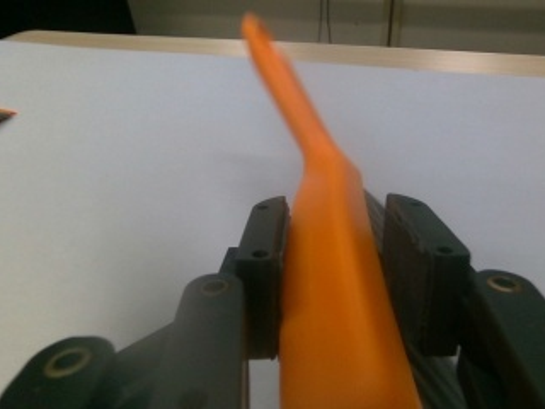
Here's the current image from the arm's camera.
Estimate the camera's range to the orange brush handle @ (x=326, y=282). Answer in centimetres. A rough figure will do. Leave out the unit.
8
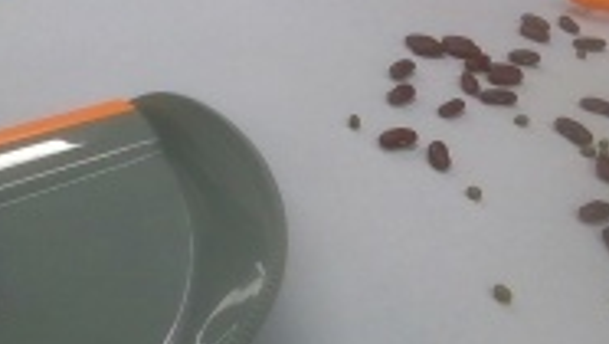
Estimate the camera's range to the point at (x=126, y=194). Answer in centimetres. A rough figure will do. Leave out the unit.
23
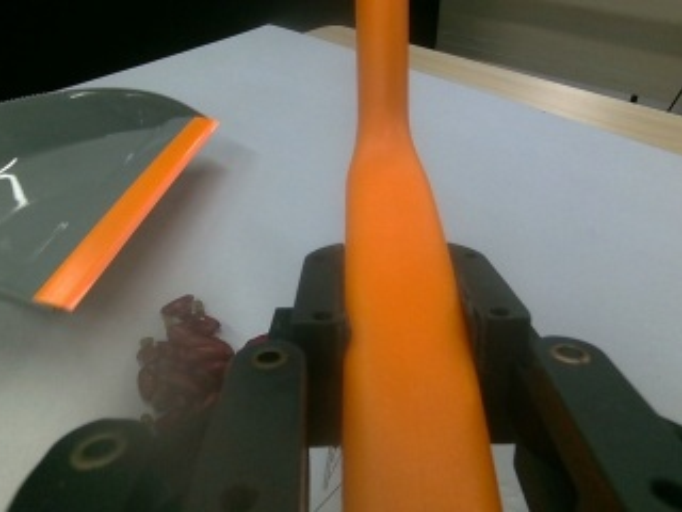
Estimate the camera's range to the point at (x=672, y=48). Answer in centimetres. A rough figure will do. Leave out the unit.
113
